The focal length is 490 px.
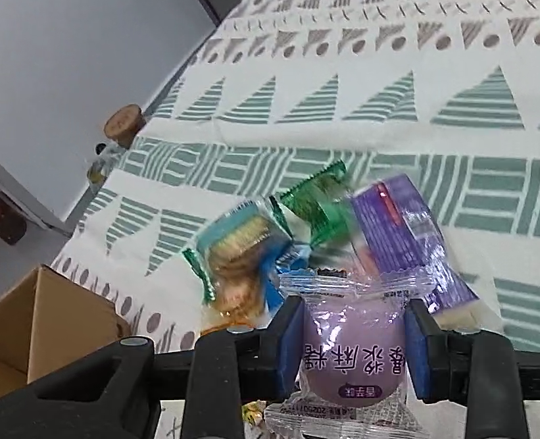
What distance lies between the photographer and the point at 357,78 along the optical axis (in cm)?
42.4

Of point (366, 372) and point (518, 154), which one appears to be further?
point (518, 154)

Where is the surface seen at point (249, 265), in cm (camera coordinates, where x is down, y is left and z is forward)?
(3.1, 1.4, 33.0)

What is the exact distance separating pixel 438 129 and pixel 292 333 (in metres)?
0.26

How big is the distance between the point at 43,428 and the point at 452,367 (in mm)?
75

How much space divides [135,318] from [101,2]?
1304 millimetres

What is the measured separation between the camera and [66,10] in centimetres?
129.7

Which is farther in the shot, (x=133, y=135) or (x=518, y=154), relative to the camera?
(x=133, y=135)

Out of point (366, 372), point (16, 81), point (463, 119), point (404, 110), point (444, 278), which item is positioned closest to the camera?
point (366, 372)

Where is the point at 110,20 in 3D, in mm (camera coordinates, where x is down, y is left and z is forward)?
(-610, 524, 1415)

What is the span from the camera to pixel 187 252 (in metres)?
0.37

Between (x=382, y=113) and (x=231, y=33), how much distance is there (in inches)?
12.95

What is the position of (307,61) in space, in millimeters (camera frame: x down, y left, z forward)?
(-161, -36, 487)

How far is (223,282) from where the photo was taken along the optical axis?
0.34 metres

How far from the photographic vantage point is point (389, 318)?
0.12m

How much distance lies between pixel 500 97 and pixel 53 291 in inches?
13.64

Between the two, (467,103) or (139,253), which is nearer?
(467,103)

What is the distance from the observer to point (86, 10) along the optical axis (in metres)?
1.34

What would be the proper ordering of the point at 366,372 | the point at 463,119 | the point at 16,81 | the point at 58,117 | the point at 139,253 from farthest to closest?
the point at 58,117
the point at 16,81
the point at 139,253
the point at 463,119
the point at 366,372

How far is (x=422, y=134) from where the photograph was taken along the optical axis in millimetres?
338

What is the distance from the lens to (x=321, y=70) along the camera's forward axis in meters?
0.47

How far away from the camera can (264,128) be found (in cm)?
45.2

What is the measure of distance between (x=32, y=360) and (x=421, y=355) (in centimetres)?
26.5
